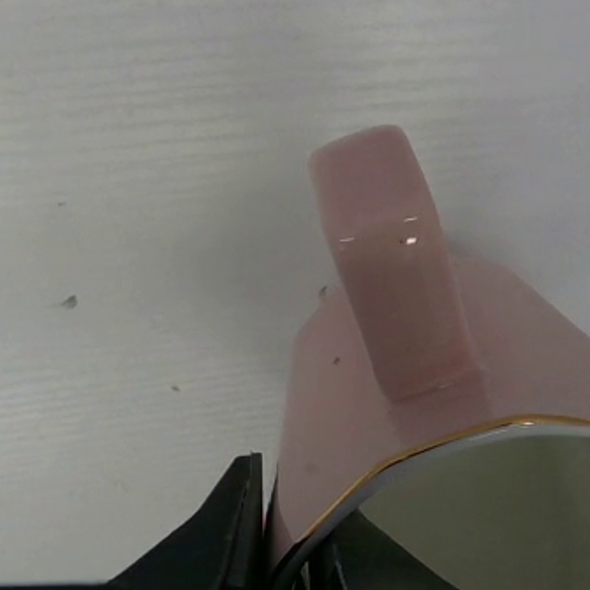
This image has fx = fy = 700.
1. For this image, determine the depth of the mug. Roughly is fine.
108 mm.
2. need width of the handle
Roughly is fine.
16 mm.
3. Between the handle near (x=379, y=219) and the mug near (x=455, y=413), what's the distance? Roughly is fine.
32 mm.
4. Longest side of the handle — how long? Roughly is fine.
43 mm.
